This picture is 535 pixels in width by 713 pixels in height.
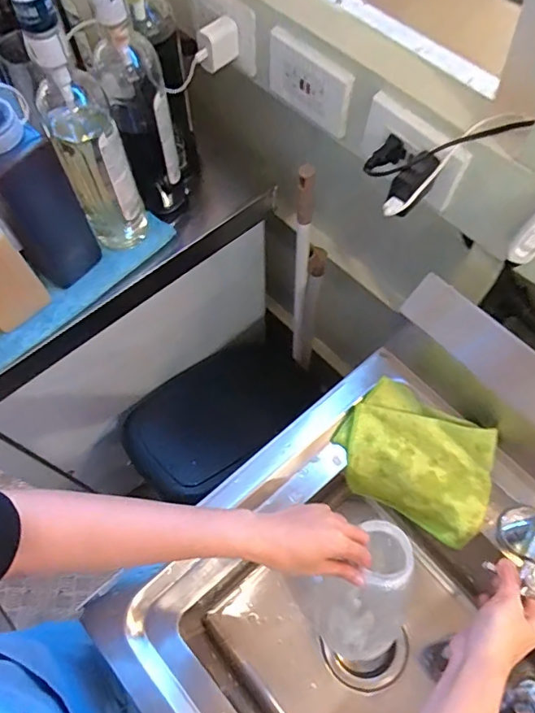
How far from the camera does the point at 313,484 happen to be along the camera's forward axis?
20.94 inches

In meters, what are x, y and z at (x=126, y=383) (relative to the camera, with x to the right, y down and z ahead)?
(-0.248, 0.052, 0.823)

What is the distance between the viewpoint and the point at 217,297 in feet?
2.771

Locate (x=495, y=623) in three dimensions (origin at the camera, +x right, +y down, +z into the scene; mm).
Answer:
(191, 225, 380)

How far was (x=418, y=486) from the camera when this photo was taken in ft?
1.702

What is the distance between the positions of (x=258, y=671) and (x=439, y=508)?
13.59 inches

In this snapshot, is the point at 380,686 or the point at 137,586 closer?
the point at 137,586

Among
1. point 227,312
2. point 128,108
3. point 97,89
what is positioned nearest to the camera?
point 97,89

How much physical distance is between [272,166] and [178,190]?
20.4 centimetres

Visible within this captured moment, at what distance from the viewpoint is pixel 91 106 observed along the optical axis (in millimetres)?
537

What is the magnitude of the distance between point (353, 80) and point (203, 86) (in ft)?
0.713

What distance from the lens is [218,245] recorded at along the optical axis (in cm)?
73.7

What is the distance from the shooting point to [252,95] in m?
0.700

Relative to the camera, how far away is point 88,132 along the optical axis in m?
0.549

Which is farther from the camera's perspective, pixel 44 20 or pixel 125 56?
pixel 125 56

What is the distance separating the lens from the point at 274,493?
1.701 ft

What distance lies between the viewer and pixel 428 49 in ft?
2.715

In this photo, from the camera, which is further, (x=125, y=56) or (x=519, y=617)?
(x=125, y=56)

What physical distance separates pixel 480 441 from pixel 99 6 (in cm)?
59.4

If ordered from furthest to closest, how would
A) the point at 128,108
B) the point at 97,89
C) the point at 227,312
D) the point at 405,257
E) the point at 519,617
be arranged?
the point at 227,312, the point at 405,257, the point at 128,108, the point at 97,89, the point at 519,617

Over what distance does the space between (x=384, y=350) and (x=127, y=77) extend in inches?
16.70

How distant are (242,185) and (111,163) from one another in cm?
32.4

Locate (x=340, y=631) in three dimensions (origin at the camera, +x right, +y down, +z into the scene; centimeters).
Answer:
(8.2, 31.2, 50.5)
